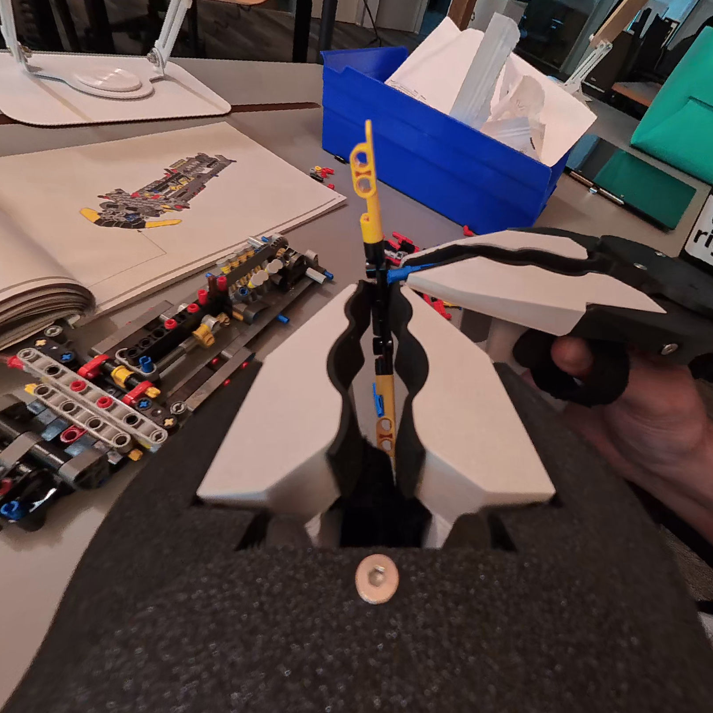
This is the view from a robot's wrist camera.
| sensor-to-surface at column 221, row 257 distance | 292mm |
| sensor-to-surface at column 663, row 290 distance | 139mm |
| sensor-to-surface at column 404, row 149 distance | 386mm |
| sensor-to-surface at column 36, row 191 distance | 289mm |
| sensor-to-surface at column 48, row 695 distance | 49mm |
| sensor-to-surface at column 14, row 107 distance | 349mm |
| camera depth of the surface at column 303, row 72 | 612mm |
| Distance (the surface at column 14, row 107, the surface at column 303, row 72) | 445mm |
